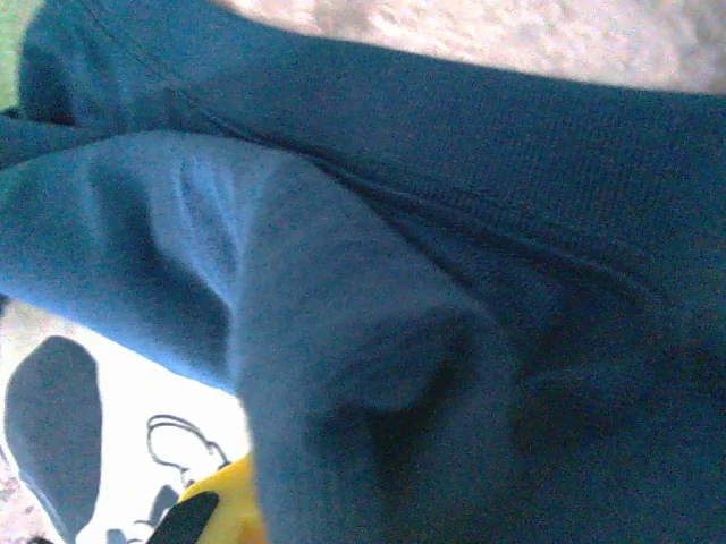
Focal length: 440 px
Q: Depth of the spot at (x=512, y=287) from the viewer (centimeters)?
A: Maybe 7.1 cm.
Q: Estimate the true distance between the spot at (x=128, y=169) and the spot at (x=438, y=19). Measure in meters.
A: My estimate is 0.082 m.
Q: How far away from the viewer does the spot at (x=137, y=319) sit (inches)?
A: Maybe 4.3 in.
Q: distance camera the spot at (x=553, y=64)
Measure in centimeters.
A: The depth is 6.4 cm.
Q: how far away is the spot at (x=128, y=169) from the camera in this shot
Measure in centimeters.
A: Maybe 11.0 cm.
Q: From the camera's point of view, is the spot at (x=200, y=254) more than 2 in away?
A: yes
